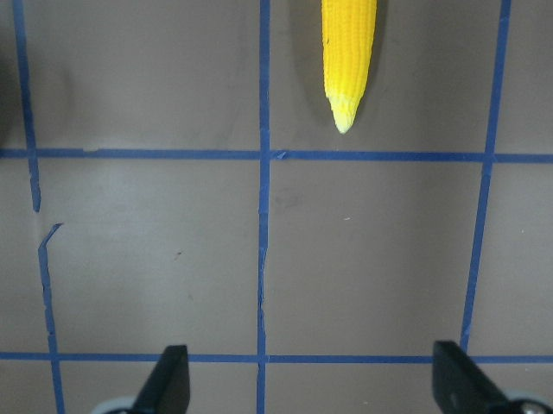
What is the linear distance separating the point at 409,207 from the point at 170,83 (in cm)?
28.1

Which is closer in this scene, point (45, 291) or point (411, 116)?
point (411, 116)

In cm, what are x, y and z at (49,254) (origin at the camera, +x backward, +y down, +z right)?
(-44.1, 5.1, -25.1)

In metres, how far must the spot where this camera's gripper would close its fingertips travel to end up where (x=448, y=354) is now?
0.053

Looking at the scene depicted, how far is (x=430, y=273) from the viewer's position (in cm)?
45.0

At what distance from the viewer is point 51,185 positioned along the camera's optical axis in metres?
0.425

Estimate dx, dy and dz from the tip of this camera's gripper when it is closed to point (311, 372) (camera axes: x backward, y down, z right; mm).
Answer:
(-314, 137, 28)

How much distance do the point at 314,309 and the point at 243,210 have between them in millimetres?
140

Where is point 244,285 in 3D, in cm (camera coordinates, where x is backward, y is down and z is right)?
(-45.1, 8.7, -3.8)

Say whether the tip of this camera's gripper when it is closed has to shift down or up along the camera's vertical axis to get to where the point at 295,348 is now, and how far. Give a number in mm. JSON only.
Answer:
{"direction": "down", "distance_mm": 105}

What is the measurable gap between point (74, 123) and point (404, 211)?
0.358 metres

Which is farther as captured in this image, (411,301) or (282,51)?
(411,301)

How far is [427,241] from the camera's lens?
44.2 cm

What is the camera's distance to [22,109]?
16.03 inches

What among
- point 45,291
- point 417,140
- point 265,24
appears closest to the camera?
point 265,24

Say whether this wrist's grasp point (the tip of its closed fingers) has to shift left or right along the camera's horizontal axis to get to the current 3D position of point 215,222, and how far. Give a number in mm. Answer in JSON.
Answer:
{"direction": "left", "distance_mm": 79}

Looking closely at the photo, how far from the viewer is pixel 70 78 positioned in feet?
1.317

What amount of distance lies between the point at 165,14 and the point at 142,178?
16.4 centimetres

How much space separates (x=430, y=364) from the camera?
0.474 m

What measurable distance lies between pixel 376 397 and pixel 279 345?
136mm

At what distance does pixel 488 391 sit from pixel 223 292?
36.5 centimetres

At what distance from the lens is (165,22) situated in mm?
391

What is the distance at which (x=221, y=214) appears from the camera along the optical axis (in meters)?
0.433

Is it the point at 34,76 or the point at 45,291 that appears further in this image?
the point at 45,291

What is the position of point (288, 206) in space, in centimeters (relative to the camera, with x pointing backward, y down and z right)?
(-43.2, -0.2, 1.1)

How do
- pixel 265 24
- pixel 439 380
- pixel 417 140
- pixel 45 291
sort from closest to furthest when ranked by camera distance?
pixel 439 380 < pixel 265 24 < pixel 417 140 < pixel 45 291

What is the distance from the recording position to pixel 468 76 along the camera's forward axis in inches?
15.90
